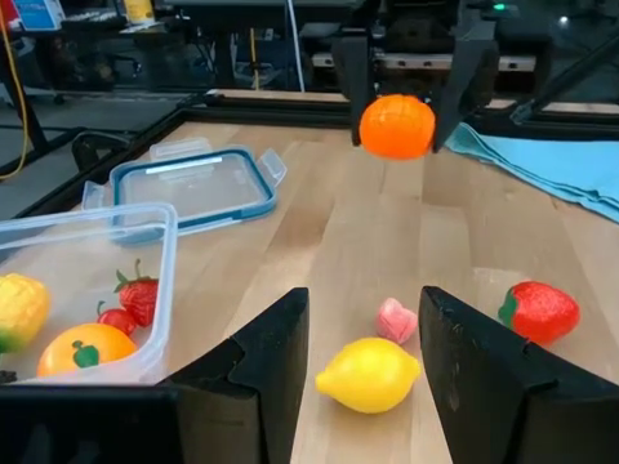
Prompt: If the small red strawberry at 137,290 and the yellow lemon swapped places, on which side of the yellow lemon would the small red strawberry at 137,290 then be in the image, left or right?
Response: right

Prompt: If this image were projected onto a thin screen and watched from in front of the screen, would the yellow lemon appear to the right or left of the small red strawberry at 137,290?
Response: right

